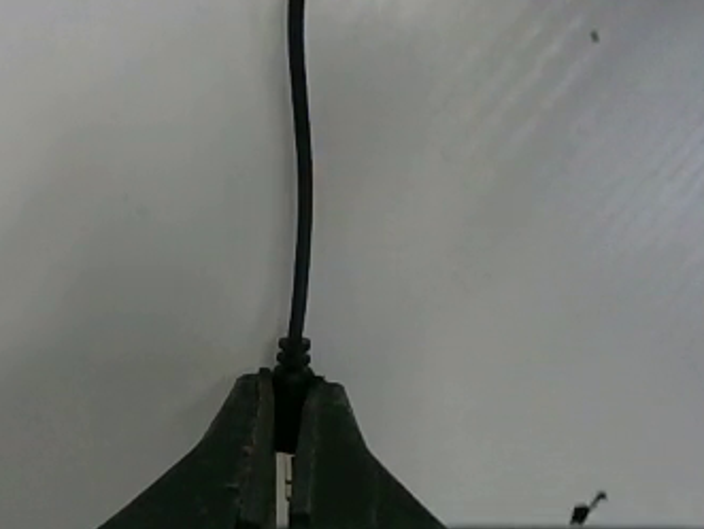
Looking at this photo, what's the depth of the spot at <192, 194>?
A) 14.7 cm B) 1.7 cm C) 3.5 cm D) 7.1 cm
A) 14.7 cm
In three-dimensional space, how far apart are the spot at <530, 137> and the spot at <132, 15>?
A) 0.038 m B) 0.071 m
B) 0.071 m
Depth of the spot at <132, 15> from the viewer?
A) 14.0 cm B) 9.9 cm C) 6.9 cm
A) 14.0 cm
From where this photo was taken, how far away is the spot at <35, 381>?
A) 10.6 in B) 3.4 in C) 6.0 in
C) 6.0 in
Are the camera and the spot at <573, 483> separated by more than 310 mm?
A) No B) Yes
A) No
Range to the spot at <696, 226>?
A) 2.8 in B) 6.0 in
B) 6.0 in
